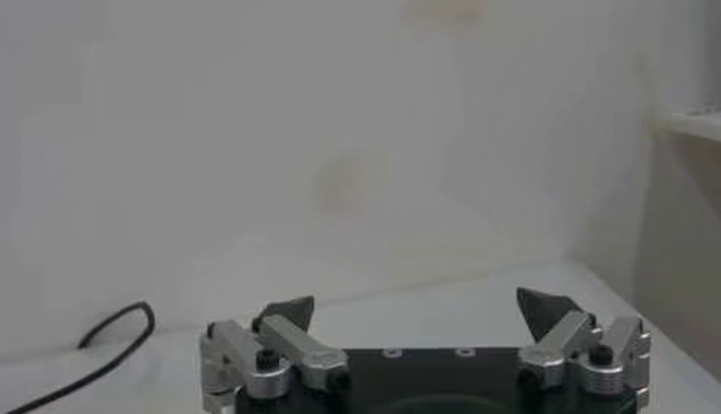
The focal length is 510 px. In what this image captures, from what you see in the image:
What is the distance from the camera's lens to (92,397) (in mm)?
504

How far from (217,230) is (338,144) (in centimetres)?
16.5

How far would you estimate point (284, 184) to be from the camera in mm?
562

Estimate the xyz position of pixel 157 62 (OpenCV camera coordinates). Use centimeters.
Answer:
(-20.6, -14.8, 52.2)

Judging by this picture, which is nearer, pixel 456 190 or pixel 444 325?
pixel 444 325

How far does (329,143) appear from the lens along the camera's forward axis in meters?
0.552

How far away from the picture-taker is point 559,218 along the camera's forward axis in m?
0.588

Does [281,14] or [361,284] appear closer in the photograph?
[281,14]

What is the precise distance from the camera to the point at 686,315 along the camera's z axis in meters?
0.630

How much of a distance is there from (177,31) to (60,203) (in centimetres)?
22.3

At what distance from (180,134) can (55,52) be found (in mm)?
141

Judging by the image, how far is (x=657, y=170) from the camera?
579 mm

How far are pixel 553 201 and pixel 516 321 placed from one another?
6.50 inches

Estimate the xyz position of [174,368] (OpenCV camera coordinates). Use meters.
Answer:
(-0.186, 0.162, 0.526)

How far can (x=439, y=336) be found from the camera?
49.4cm

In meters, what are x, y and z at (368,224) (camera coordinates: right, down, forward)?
(0.011, 0.020, 0.578)

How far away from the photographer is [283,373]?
5.81 inches

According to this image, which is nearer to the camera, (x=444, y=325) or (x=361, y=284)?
(x=444, y=325)

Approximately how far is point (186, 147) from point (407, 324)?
0.297 meters

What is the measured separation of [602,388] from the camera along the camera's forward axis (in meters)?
0.141

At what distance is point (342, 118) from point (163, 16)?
0.206 m
